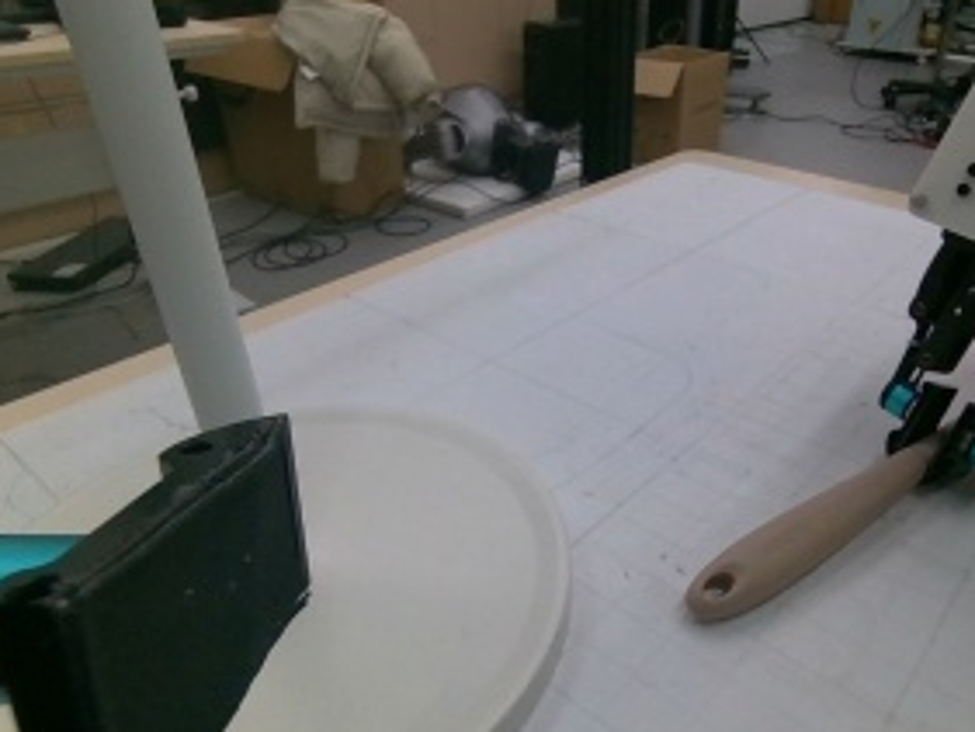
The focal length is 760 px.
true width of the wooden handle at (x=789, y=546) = 2.2 centimetres
